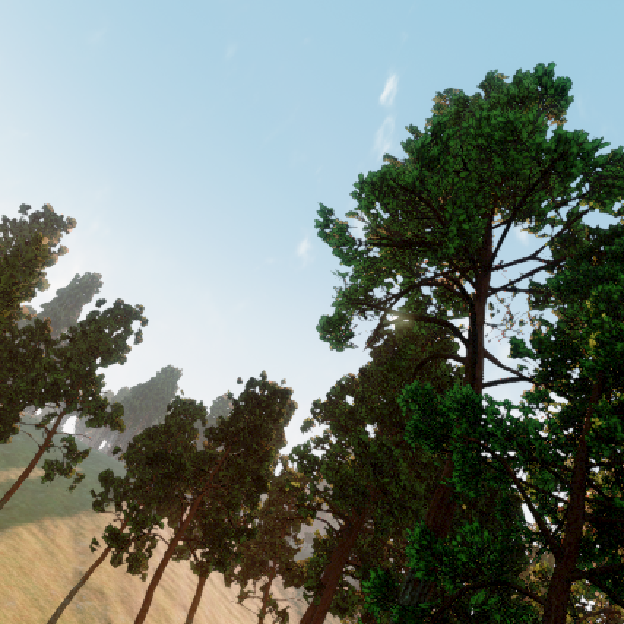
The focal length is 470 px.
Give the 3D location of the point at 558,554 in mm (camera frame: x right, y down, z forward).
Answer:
(6898, 6896, 13727)

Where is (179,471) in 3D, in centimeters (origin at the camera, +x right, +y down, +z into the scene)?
(-870, 1039, 2928)

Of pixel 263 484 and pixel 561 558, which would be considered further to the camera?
pixel 263 484

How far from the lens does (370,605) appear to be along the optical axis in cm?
1460

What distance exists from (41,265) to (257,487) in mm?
39585

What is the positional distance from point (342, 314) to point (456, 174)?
11823 millimetres

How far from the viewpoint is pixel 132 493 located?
122 ft

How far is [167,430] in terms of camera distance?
140 ft

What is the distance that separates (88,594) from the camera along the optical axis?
1916 inches

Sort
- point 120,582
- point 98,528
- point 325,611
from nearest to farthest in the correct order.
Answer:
point 325,611, point 120,582, point 98,528

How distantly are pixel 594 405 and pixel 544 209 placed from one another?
1276 centimetres

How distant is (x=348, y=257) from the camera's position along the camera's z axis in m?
25.4

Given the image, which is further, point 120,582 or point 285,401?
point 120,582

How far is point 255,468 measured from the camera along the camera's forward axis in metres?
31.8

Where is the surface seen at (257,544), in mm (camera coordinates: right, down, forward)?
(-5294, 22298, 43619)

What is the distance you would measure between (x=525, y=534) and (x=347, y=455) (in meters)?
18.2

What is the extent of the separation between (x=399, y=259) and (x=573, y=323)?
9710 mm

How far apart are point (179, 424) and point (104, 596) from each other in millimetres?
24794

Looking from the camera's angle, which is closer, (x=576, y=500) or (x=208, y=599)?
(x=576, y=500)

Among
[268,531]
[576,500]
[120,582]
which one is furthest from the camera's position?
[120,582]

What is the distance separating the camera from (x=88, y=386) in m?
47.6

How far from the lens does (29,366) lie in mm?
43649

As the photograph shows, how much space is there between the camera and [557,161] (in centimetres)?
2274
